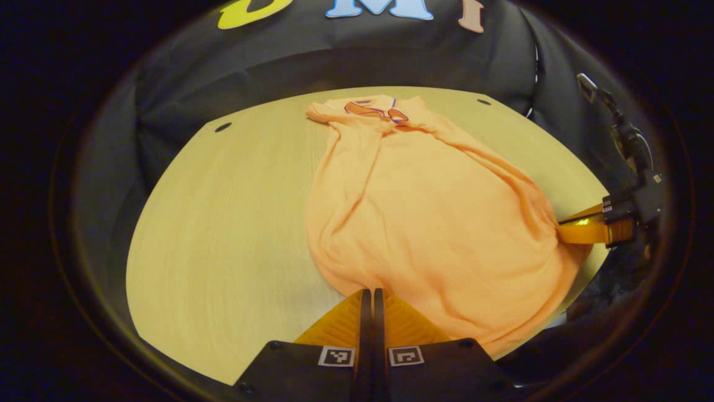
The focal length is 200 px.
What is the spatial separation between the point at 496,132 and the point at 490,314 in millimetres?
468

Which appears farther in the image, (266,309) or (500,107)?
(500,107)

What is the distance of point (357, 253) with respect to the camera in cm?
18.4

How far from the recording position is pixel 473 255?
0.553 ft

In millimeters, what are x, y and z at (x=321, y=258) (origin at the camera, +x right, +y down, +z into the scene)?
(-35, 63, 183)

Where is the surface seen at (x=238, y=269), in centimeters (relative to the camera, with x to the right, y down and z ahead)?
(-13.2, 8.3, 17.6)

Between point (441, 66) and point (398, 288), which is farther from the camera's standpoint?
point (441, 66)

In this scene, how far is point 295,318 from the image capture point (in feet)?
0.465

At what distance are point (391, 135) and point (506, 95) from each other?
898 millimetres

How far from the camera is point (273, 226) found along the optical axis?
0.214 meters

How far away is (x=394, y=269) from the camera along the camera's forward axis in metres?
0.169

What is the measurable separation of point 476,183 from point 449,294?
0.176 metres

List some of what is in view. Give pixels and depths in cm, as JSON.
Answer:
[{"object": "round pale wooden tabletop", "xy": [223, 230], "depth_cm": 21.4}, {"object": "orange short-sleeved shirt", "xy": [427, 224], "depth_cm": 20.1}]

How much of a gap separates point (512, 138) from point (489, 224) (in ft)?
1.181

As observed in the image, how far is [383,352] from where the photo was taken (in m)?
0.062

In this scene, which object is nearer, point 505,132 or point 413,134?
point 413,134

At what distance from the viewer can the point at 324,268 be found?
0.177 m

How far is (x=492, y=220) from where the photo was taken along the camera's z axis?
0.641ft
